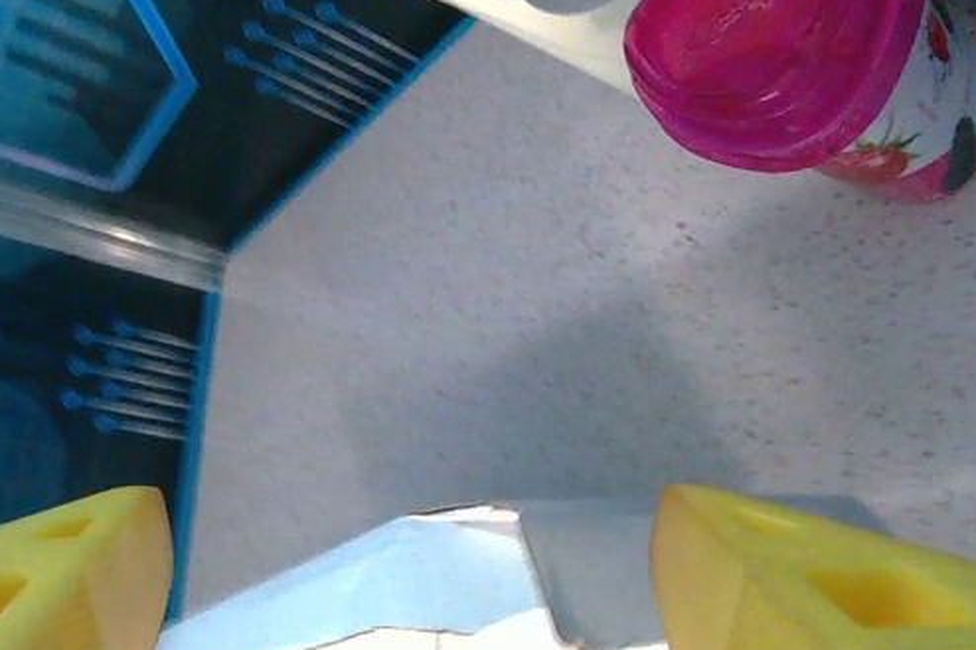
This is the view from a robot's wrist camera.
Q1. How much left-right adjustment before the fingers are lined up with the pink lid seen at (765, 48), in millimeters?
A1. right 108 mm

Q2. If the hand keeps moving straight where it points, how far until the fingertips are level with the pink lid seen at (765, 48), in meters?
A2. 0.164 m

